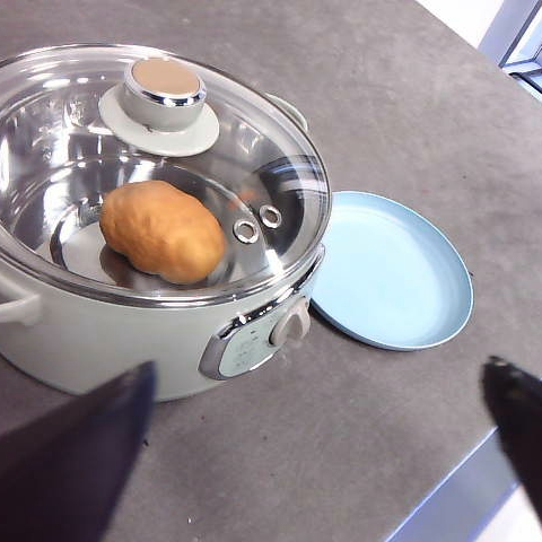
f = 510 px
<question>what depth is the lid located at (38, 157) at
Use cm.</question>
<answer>About 36.4 centimeters.</answer>
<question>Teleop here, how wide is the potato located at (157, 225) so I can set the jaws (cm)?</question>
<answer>6.2 centimeters</answer>
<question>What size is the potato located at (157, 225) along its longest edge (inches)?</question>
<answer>Somewhere around 3.6 inches.</answer>
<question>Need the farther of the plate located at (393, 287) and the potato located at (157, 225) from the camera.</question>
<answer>The plate is the farther one.</answer>
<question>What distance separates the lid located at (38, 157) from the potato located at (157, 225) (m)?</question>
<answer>About 0.105 meters.</answer>
